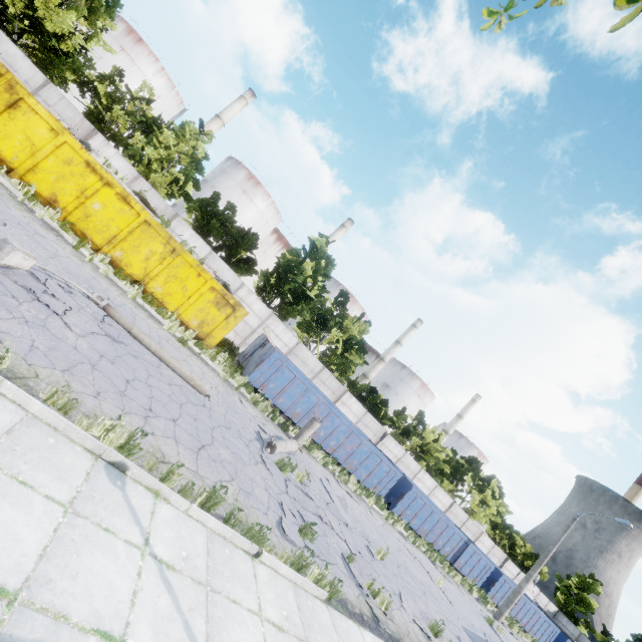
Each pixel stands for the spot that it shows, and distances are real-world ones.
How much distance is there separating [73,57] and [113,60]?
1111 inches

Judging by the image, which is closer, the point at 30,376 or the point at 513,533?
the point at 30,376

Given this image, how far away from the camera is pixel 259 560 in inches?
215

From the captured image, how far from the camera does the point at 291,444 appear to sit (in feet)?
39.7

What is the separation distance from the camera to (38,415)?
4.10 metres

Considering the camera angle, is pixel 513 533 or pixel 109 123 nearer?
pixel 109 123

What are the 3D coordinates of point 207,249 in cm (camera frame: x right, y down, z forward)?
(-740, -466, 2086)

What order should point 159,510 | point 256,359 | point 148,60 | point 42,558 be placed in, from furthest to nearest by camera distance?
1. point 148,60
2. point 256,359
3. point 159,510
4. point 42,558

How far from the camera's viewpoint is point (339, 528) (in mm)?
10094

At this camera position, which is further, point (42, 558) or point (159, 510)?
point (159, 510)

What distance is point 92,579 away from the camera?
10.2 feet

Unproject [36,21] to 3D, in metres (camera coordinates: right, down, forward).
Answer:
(-15.39, -16.21, 17.38)

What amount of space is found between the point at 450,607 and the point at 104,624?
16294 millimetres

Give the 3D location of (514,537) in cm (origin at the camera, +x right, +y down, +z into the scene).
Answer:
(2387, 2673, 3969)

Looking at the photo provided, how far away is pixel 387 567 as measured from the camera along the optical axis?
1104 cm

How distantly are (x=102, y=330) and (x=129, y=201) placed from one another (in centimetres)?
768

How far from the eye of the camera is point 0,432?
3533mm

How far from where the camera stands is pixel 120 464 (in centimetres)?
452

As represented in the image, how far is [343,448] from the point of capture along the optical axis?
18453 millimetres

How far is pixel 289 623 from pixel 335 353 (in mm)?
22318

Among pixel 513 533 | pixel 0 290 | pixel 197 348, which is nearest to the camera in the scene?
pixel 0 290

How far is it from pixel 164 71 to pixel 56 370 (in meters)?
54.9

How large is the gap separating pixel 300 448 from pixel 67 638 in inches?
493
